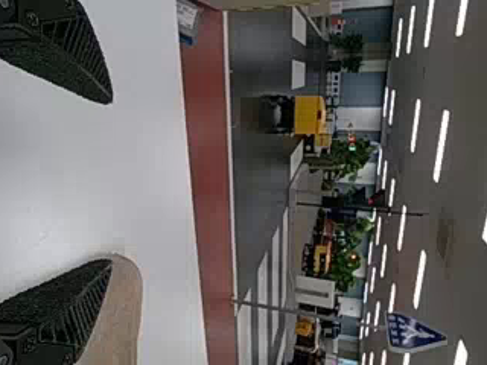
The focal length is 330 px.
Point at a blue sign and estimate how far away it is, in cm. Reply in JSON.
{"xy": [414, 338], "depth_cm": 283.6}
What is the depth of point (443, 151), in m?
5.665
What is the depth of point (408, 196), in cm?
816.7
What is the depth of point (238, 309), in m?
3.850
